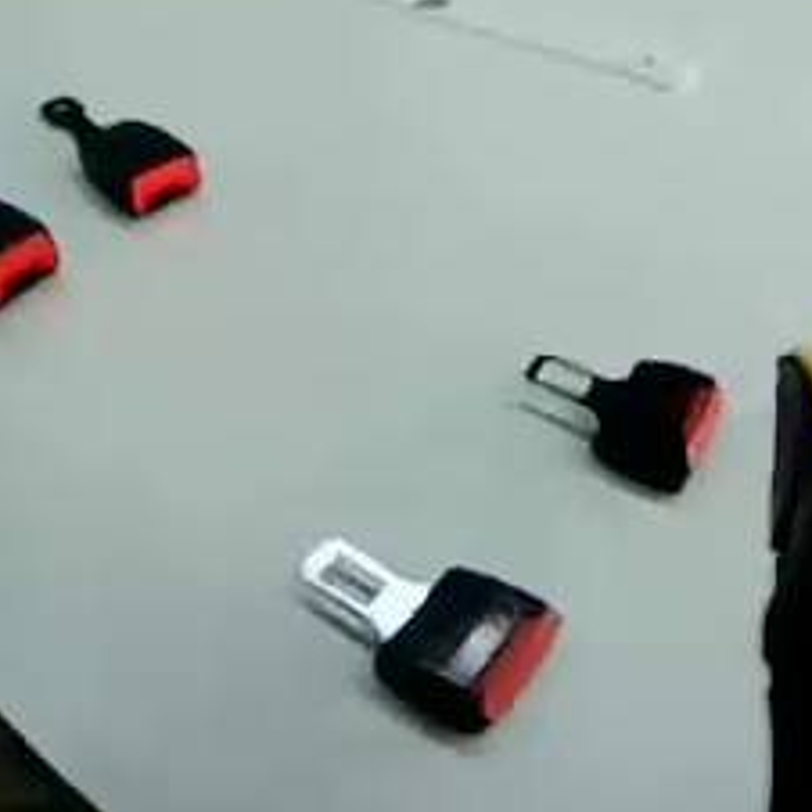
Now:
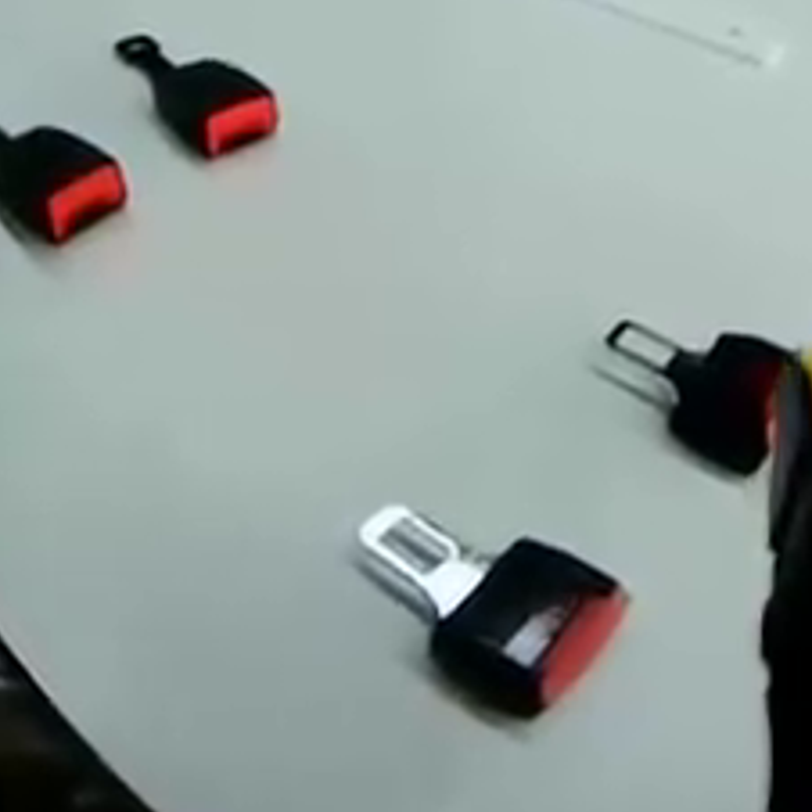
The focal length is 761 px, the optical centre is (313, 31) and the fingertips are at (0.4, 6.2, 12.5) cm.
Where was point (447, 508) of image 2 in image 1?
[382, 541]
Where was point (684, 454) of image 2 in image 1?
[609, 478]
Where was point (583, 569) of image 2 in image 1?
[514, 593]
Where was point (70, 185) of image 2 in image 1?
[4, 251]
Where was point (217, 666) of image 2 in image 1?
[169, 700]
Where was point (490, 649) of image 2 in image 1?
[430, 671]
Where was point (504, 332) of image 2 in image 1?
[427, 368]
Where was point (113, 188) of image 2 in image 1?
[45, 253]
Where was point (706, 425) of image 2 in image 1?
[628, 450]
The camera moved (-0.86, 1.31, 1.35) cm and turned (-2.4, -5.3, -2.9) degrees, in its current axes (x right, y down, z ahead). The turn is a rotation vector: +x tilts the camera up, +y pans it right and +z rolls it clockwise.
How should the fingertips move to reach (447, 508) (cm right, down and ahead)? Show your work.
Match in image 1: (382, 541)
Lens distortion: too large to triangulate
Estimated depth ≈ 22.2 cm
Right of the camera ≈ 4.6 cm
Down from the camera ≈ 16.4 cm
Offset = (right, down, depth) - fingertips = (4.6, 16.4, 22.2) - (0.4, 6.2, 12.5) = (4.2, 10.2, 9.7) cm
Between the fingers? no
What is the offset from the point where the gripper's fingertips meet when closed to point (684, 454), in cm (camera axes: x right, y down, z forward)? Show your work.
Match in image 1: (609, 478)
Lens distortion: too large to triangulate
Estimated depth ≈ 23.1 cm
Right of the camera ≈ 14.1 cm
Down from the camera ≈ 16.1 cm
Offset = (right, down, depth) - fingertips = (14.1, 16.1, 23.1) - (0.4, 6.2, 12.5) = (13.7, 9.9, 10.6) cm
Between the fingers? no
